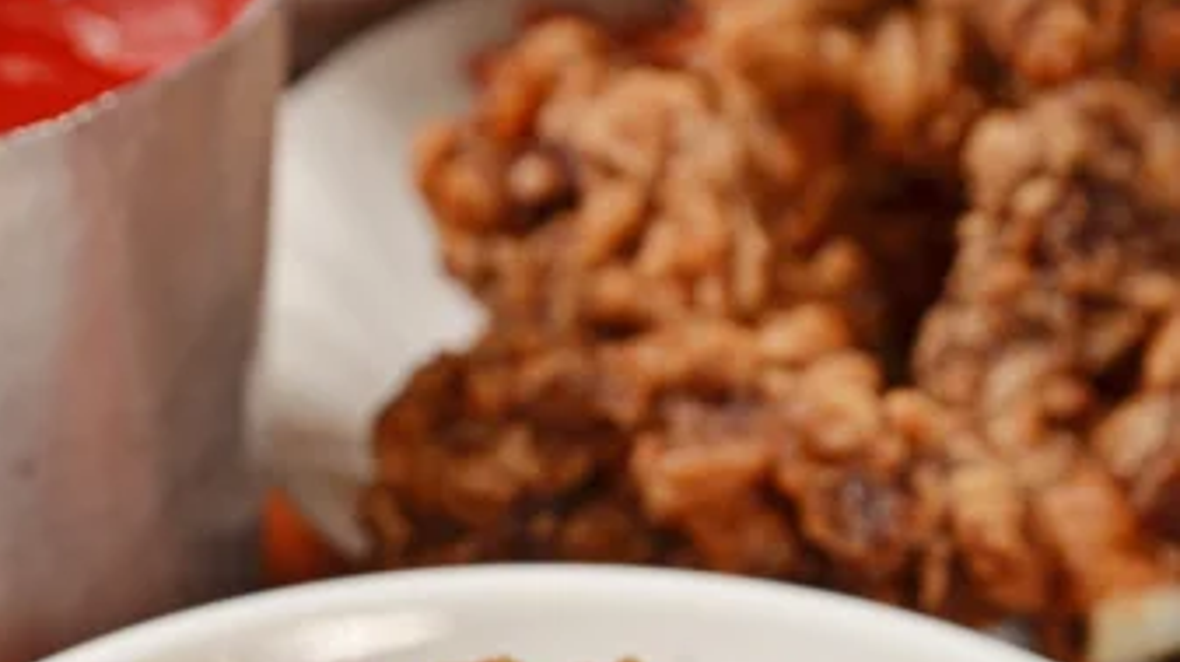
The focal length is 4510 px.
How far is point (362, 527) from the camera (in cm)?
45.9
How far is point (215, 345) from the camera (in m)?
0.440
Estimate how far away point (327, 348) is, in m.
0.492
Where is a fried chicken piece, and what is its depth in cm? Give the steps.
Position in the image: (709, 471)
Endpoints: (379, 429), (1031, 513)
Apparent size = √((1031 − 379)² + (513 − 429)²) = 657 px
Physical size ≈ 6.5 cm
Depth = focal length × physical size / apparent size = 4510 × 6.5 / 657 = 44.6 cm
